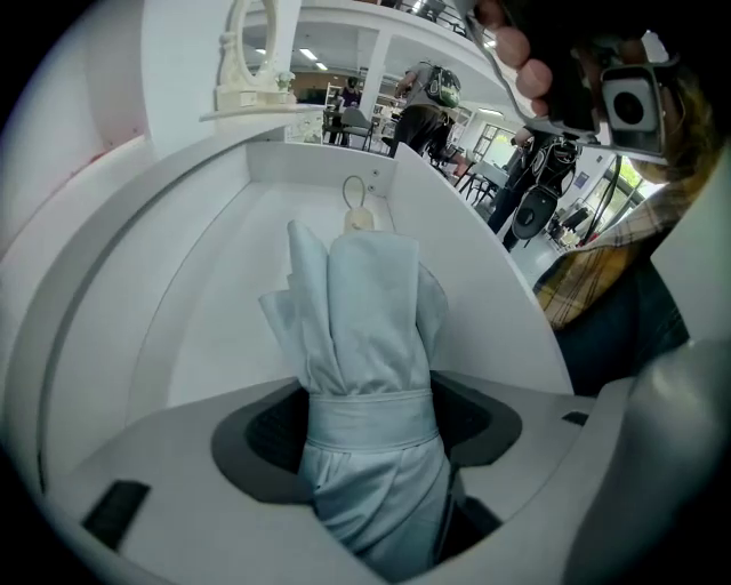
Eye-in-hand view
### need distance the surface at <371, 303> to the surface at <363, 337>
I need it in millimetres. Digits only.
18

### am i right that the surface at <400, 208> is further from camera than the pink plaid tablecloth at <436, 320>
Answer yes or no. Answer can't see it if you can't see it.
can't see it

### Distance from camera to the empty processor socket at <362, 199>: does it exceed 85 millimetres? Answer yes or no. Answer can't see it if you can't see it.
can't see it

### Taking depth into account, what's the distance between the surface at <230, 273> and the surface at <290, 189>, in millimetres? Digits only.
206

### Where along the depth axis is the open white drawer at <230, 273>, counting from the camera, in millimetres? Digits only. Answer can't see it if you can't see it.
161

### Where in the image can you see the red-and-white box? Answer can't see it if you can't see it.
can't see it

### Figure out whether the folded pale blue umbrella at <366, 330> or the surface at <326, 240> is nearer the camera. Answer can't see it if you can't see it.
folded pale blue umbrella at <366, 330>

